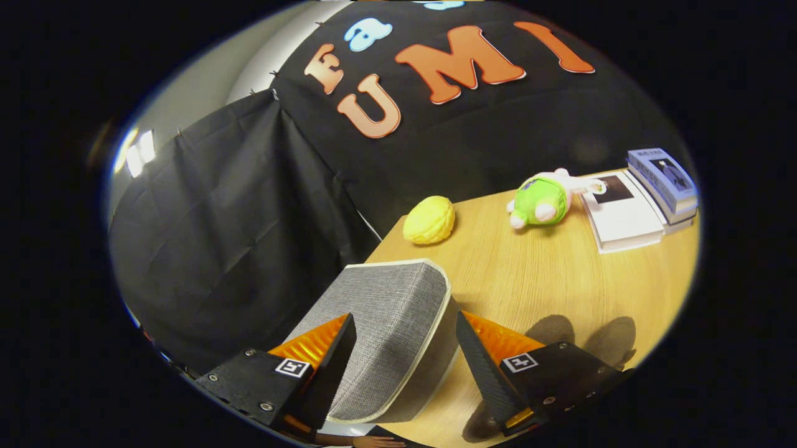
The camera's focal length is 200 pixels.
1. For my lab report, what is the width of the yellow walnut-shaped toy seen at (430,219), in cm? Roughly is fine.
15 centimetres.
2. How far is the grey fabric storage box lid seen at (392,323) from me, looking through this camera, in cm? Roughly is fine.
19 centimetres.
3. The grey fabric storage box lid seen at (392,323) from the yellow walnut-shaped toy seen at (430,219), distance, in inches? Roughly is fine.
16 inches.
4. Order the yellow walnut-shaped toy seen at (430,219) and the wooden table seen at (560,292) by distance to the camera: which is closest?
The wooden table.
